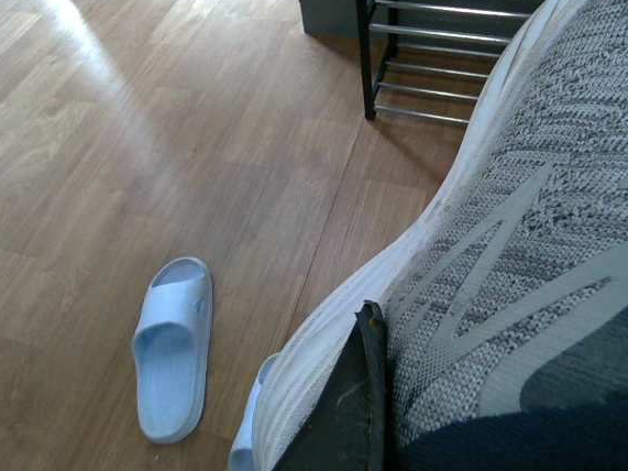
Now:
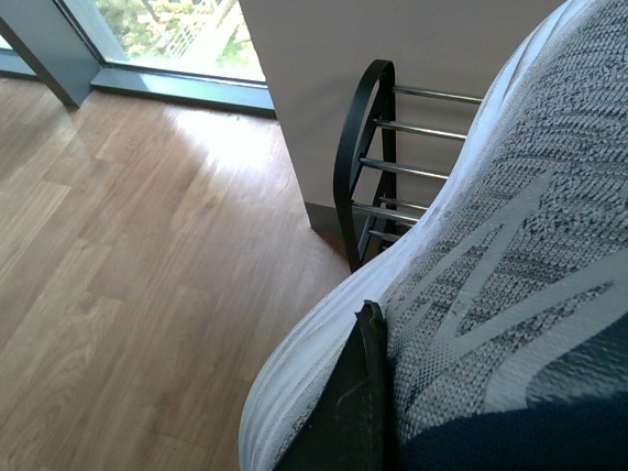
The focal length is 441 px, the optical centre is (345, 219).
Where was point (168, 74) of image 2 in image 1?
hidden
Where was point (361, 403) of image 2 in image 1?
on the gripper
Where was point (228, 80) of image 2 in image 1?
hidden
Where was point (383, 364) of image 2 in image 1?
on the gripper
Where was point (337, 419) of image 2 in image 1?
on the gripper
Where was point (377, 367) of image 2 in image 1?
on the gripper
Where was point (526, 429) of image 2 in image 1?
on the gripper
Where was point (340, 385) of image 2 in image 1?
on the gripper
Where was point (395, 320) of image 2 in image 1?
on the gripper
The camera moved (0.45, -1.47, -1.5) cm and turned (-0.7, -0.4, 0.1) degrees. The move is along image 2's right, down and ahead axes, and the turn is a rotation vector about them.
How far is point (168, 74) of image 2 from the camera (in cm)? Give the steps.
Same point in image 1: hidden, so can't triangulate
Depth ≈ 124.2 cm
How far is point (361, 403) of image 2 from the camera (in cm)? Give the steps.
Same point in image 1: it moves with the camera, so can't triangulate
Depth ≈ 6.6 cm
